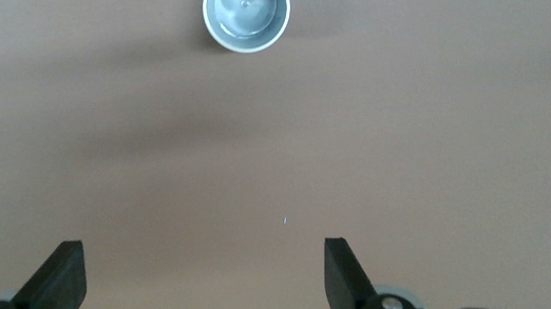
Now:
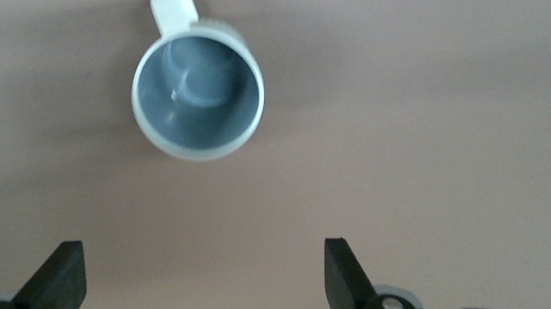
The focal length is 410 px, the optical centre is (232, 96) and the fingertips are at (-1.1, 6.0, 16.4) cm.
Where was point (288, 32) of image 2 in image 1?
out of view
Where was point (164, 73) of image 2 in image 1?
[217, 8]
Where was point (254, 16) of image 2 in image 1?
out of view
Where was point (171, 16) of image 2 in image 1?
out of view
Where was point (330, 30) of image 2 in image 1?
out of view
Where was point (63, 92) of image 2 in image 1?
[142, 26]
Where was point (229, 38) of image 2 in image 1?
out of view
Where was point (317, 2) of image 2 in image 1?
out of view
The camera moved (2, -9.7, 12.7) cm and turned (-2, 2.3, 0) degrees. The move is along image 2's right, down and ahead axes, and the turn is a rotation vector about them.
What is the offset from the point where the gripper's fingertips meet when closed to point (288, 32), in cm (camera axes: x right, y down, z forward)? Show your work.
In image 1: out of view, so can't triangulate
Estimated depth ≈ 34.3 cm
Right of the camera = (x - centre x) × depth / focal length = (288 - 232) × 34.3 / 410 = 4.7 cm
Down from the camera = (y - centre y) × depth / focal length = (32 - 96) × 34.3 / 410 = -5.4 cm
From the fingertips = (right, down, depth) - fingertips = (4.7, -5.4, 34.3) - (-1.1, 6.0, 16.4) = (5.8, -11.4, 17.9) cm
Between the fingers? no
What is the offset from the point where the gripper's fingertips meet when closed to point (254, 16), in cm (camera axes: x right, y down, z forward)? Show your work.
In image 1: out of view, so can't triangulate
Estimated depth ≈ 33.9 cm
Right of the camera = (x - centre x) × depth / focal length = (254 - 232) × 33.9 / 410 = 1.8 cm
Down from the camera = (y - centre y) × depth / focal length = (16 - 96) × 33.9 / 410 = -6.6 cm
From the fingertips = (right, down, depth) - fingertips = (1.8, -6.6, 33.9) - (-1.1, 6.0, 16.4) = (2.9, -12.6, 17.5) cm
Between the fingers? no
